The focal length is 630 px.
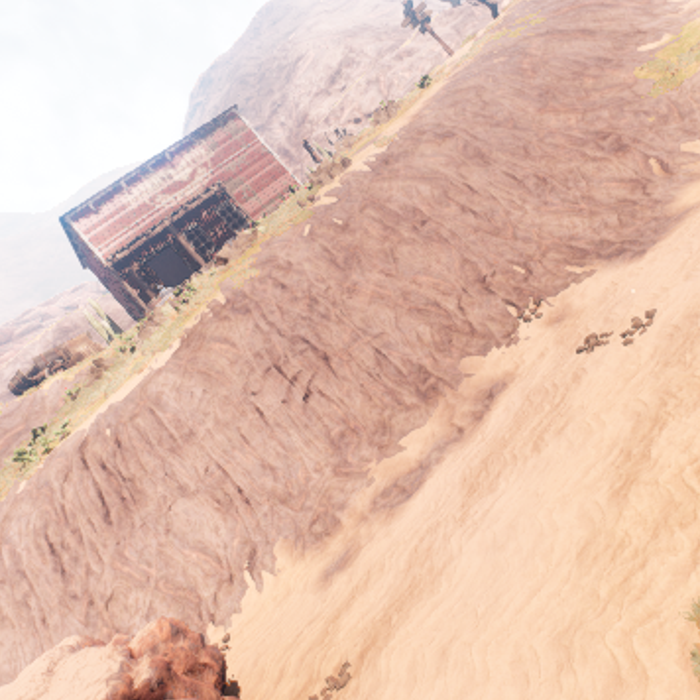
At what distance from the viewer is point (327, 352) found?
1302 centimetres

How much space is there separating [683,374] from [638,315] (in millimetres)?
2465

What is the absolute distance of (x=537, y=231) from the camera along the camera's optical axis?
1277 cm

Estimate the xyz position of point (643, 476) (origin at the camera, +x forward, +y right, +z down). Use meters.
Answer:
(5.29, 2.41, 1.00)

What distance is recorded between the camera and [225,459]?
41.5ft

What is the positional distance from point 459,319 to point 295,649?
654cm

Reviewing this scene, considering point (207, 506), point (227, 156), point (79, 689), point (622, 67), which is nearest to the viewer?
point (79, 689)

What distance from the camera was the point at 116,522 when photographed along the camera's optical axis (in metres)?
12.8

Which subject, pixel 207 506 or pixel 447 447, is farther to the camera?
pixel 207 506

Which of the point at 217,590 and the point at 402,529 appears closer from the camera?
the point at 402,529

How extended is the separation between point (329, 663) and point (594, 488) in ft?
11.3

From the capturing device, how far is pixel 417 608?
6.64m

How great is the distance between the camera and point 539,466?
7.05m

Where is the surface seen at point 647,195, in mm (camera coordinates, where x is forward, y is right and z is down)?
(11871, 5876, -3073)

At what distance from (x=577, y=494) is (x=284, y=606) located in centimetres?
558

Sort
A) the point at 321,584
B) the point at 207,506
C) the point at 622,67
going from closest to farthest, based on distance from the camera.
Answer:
1. the point at 321,584
2. the point at 207,506
3. the point at 622,67

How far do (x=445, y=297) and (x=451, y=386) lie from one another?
2.06 metres

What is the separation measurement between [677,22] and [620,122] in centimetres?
388

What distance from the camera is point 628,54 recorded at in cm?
1475

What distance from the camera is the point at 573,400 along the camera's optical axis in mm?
7790

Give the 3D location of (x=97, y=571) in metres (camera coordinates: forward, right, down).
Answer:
(12.64, -4.66, 3.96)

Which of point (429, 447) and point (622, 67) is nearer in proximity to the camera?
point (429, 447)

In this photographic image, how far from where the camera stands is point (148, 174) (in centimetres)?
3019
